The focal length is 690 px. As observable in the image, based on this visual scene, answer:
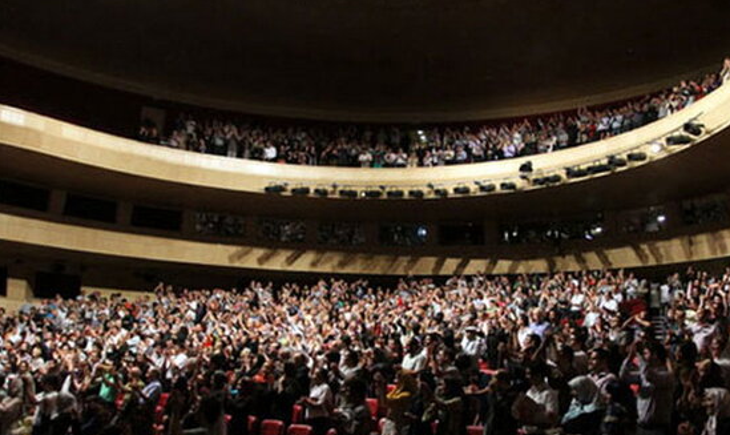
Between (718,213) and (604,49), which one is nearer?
(718,213)

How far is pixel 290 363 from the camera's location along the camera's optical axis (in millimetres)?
7623

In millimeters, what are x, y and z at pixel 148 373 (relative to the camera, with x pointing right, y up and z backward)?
(-2801, -2016, -9060)

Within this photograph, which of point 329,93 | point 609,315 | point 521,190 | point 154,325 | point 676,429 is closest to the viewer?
point 676,429

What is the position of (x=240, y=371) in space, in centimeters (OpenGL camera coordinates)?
(-159, -197, -887)

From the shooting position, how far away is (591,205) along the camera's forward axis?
19424 millimetres

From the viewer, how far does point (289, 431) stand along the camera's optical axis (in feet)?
23.3

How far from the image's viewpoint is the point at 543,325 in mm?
9242

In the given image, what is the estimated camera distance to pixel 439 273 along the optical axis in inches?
858

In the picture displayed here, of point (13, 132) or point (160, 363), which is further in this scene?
point (13, 132)

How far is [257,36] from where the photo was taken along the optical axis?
20273 millimetres

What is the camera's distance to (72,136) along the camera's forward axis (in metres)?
18.3

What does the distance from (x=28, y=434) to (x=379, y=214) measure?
13.9m

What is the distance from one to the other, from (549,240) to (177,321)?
11268 mm

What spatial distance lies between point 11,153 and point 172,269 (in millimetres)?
6059

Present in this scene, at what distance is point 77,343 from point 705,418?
1138cm

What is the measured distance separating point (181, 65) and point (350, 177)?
21.0 ft

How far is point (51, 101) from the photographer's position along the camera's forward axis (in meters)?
20.9

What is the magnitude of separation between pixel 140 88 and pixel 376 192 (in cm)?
862

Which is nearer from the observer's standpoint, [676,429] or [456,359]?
[676,429]

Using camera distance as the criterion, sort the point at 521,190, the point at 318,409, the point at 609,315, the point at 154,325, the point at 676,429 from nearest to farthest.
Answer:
the point at 676,429 < the point at 318,409 < the point at 609,315 < the point at 154,325 < the point at 521,190

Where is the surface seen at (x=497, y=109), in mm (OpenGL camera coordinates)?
(4622, 3741, -23744)

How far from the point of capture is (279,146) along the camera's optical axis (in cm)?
2227
